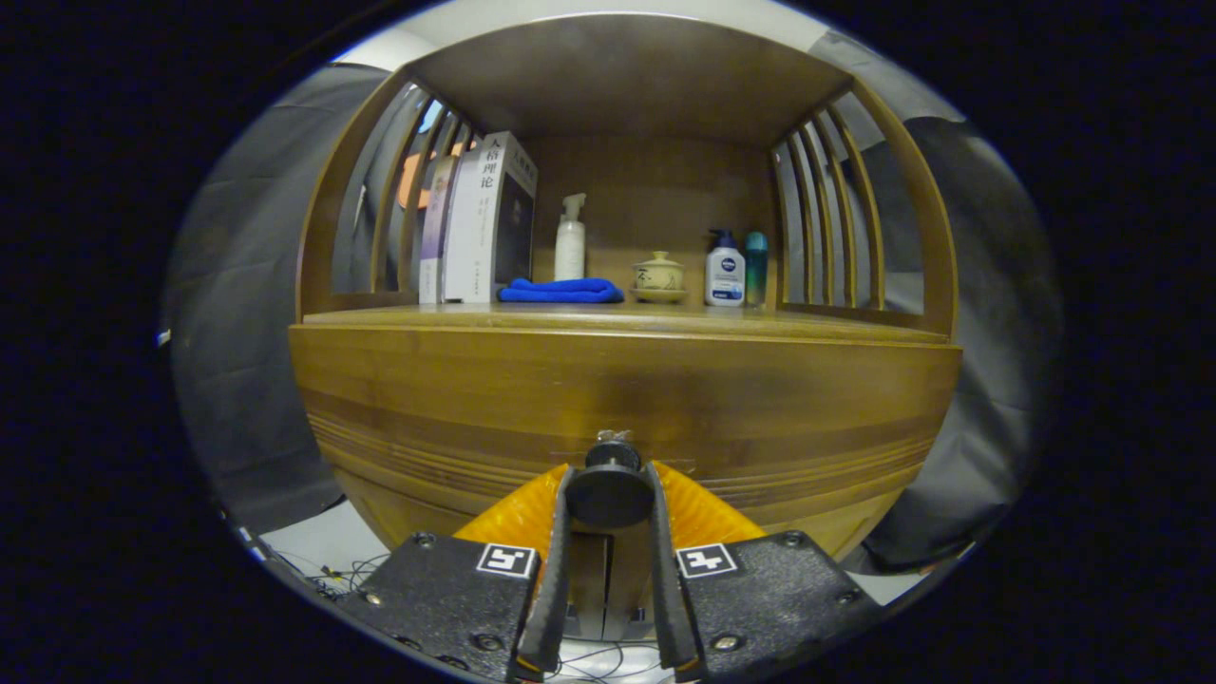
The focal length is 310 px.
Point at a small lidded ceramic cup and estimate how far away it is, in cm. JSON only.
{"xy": [657, 276], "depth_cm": 39.5}
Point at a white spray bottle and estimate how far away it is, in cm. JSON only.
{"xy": [570, 242], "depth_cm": 41.7}
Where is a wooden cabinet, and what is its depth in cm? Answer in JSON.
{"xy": [418, 399], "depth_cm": 14.5}
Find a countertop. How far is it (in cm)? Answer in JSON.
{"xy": [617, 321], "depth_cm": 14.4}
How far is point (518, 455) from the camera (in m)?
0.146
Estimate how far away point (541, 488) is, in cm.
11.4
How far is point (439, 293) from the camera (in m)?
0.325
